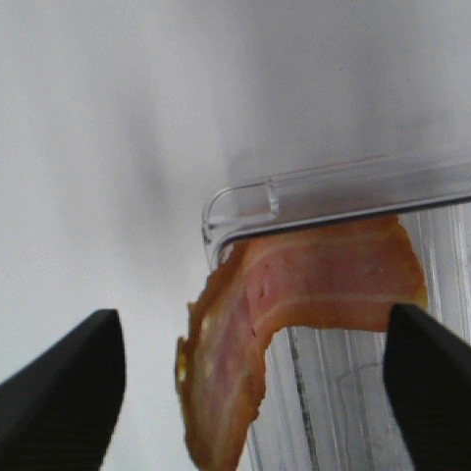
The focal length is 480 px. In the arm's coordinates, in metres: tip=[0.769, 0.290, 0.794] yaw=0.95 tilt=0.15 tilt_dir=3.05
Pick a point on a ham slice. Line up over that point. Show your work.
Ham slice: at (337, 275)
Going straight down, the gripper lands at: (260, 278)
Error right in the picture ≈ 0.028 m
Error up in the picture ≈ -0.005 m
Picture right, in the arm's axes = (cos(yaw), sin(yaw)) = (cos(0.95), sin(0.95)) = (0.582, 0.813)
Picture up, in the arm's axes = (-sin(yaw), cos(yaw)) = (-0.813, 0.582)
Move = error right · picture right + error up · picture up = 0.028 · (0.582, 0.813) + (-0.005) · (-0.813, 0.582) = (0.020, 0.020) m
Target = tip + move = (0.769, 0.290) + (0.020, 0.020) = (0.789, 0.310) m
Distance to move = √(0.020² + 0.020²) = 0.028 m
Lined up before moving (within 0.02 m)? 0.028 ≥ 0.02, so no
